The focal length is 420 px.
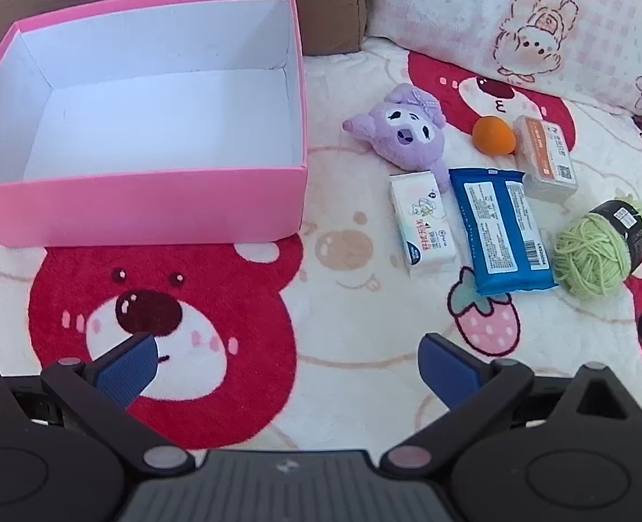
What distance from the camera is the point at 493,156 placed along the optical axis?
1.301 feet

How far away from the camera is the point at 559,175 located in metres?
0.363

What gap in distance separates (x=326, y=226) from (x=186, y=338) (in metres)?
0.146

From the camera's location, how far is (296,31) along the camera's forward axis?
0.935 ft

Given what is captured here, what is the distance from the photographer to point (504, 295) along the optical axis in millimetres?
339

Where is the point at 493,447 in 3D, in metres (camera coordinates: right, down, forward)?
(0.031, 0.033, 0.063)

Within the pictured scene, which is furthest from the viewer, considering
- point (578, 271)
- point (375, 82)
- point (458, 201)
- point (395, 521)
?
point (375, 82)

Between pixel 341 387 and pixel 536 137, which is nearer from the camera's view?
pixel 341 387

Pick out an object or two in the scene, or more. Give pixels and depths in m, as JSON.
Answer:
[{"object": "open pink cardboard box", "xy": [126, 208], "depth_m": 0.267}]

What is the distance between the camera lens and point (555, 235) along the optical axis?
1.211ft

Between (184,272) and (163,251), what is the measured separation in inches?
1.06

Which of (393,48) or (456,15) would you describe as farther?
(393,48)

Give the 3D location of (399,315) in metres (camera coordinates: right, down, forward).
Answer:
(0.062, 0.043, 0.326)

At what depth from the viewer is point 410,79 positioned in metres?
0.422

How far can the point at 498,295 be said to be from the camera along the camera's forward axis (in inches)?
13.33

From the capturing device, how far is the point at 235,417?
27.9 centimetres

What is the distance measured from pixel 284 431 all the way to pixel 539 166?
0.333m

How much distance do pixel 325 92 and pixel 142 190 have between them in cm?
23.6
